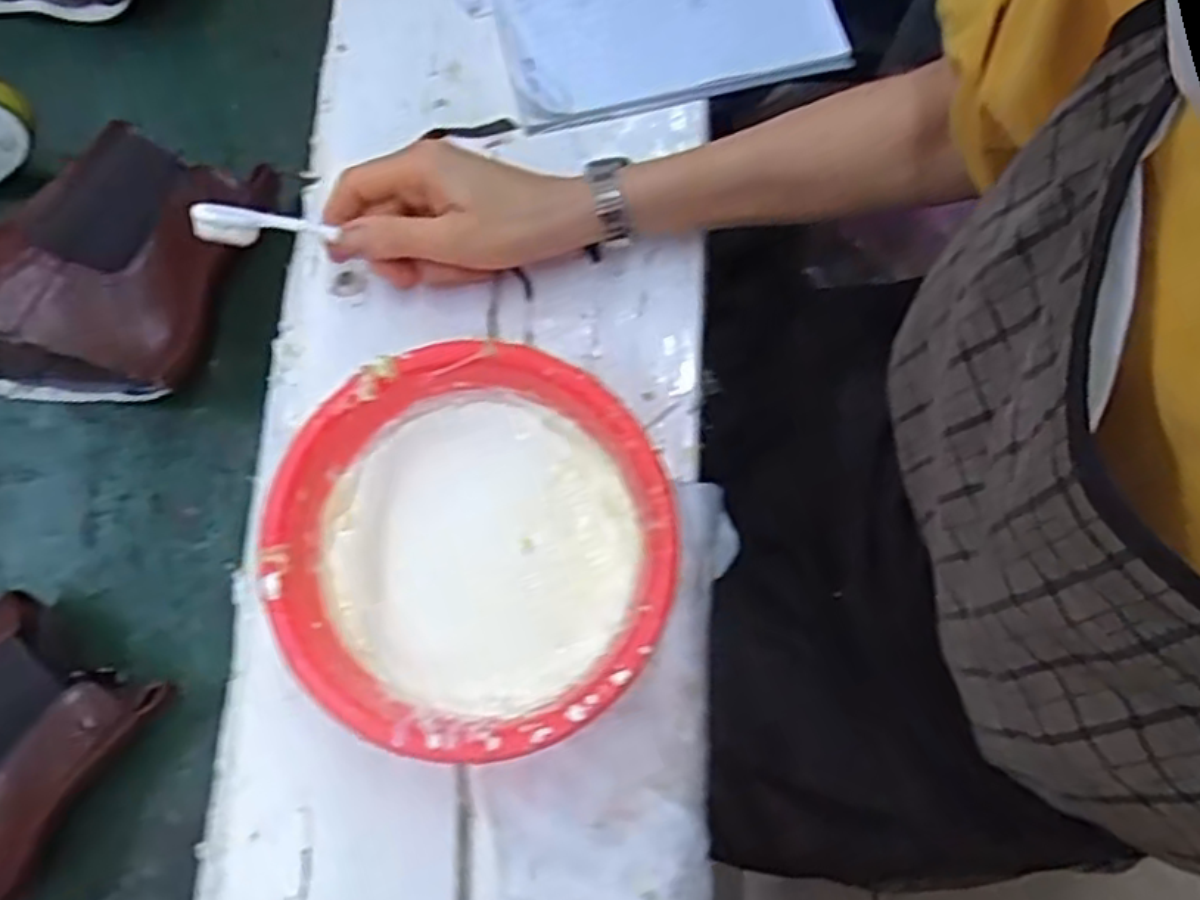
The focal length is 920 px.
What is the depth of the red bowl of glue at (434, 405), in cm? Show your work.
Edges: (256, 553), (681, 553)
True span ≈ 21.4 cm
Span in pixels = 681 − 256 = 425 px
Depth = focal length × true span / span in pixels = 920 × 21.4 / 425 = 46.3 cm
